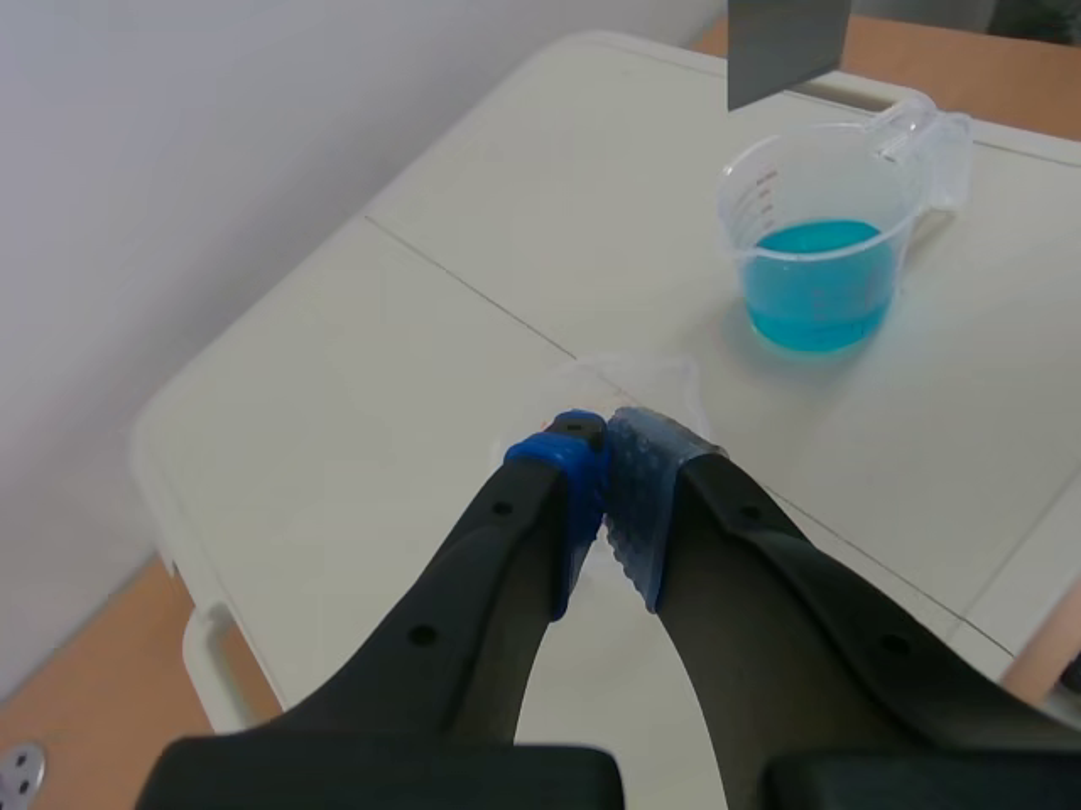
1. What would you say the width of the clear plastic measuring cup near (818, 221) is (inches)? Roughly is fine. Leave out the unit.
4
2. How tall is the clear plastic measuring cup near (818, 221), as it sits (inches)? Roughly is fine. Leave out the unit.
3
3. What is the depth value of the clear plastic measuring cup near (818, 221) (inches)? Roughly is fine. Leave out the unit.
15
